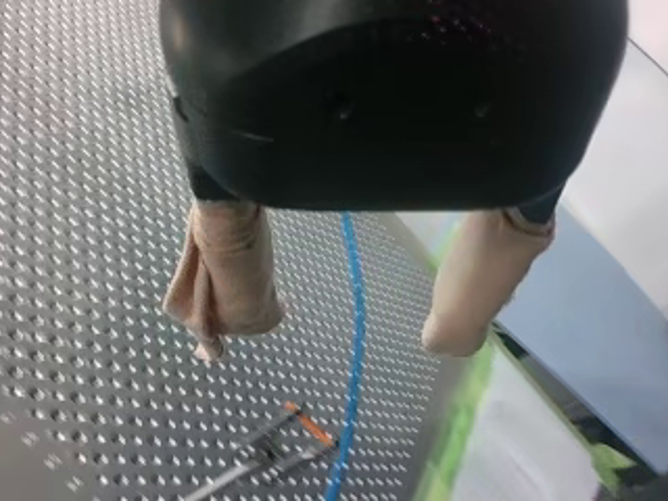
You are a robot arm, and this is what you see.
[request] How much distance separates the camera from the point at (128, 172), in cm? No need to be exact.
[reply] 61 centimeters
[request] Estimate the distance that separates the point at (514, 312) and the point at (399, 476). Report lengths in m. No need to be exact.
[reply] 0.47 meters
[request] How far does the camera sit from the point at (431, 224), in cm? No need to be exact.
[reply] 105 centimeters
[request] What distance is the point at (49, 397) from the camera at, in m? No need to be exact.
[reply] 0.42 meters
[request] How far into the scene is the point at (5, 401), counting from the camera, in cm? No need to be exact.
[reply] 40 centimeters
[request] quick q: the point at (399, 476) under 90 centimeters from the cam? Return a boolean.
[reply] true
